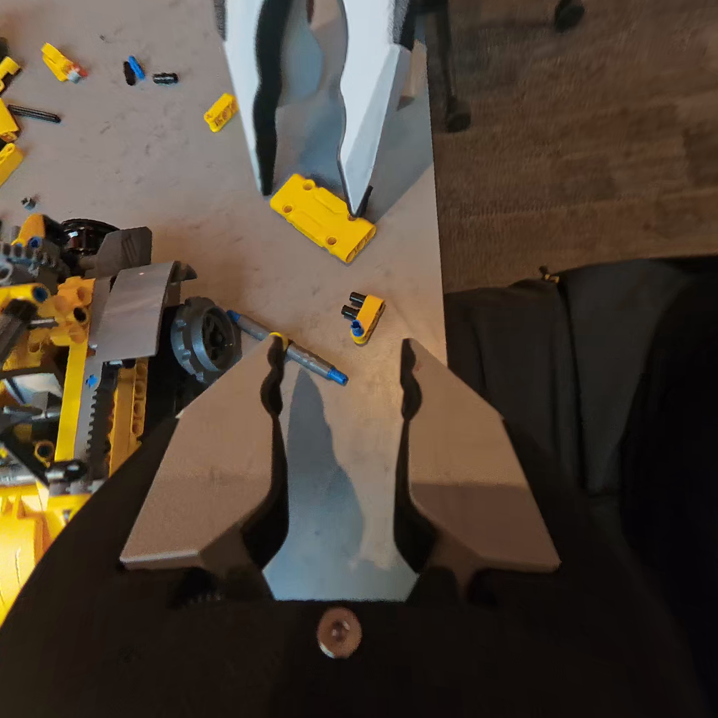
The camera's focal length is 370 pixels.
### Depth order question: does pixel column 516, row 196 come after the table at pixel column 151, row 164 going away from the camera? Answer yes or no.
Yes

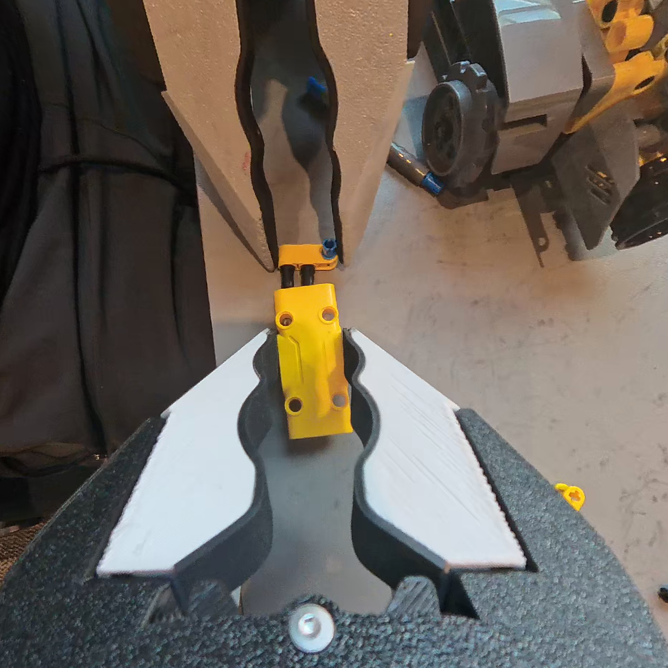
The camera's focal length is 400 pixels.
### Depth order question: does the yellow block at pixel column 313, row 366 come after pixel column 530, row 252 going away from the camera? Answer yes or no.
No

